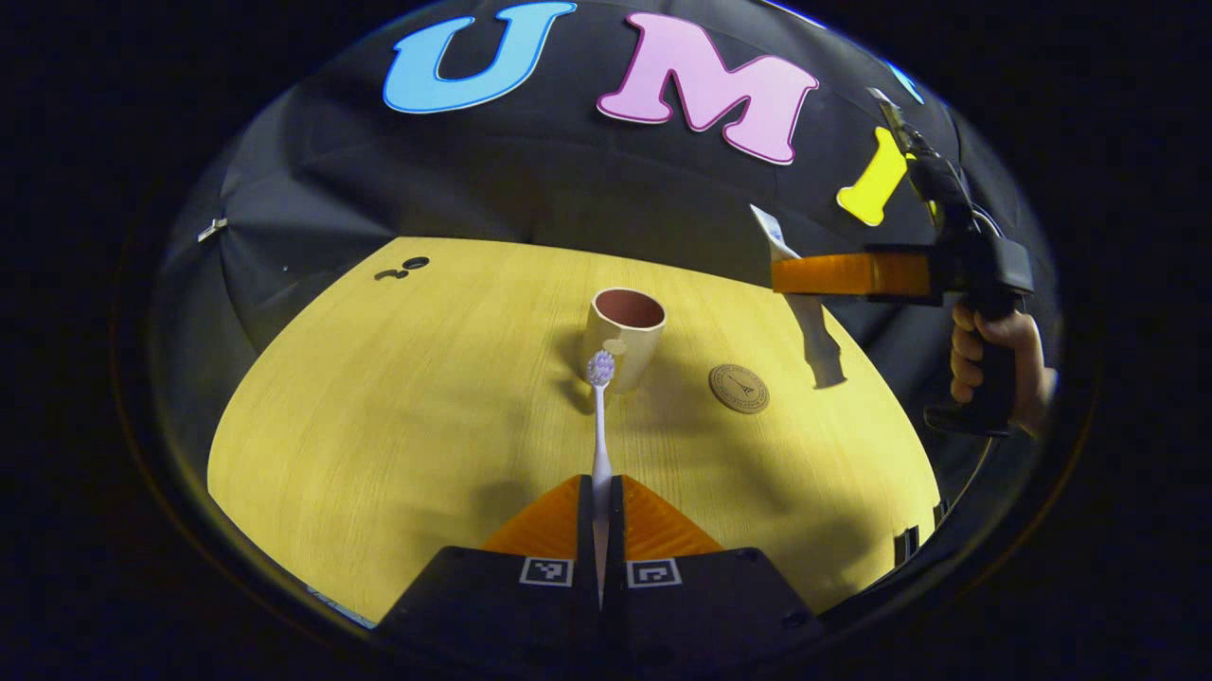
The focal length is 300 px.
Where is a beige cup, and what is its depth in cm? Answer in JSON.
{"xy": [625, 310], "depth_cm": 33.3}
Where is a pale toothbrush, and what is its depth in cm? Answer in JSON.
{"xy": [599, 372], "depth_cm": 17.4}
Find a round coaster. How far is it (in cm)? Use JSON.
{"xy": [739, 386], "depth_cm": 37.2}
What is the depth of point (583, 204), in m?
0.49
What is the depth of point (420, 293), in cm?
39.7
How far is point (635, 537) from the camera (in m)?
0.09
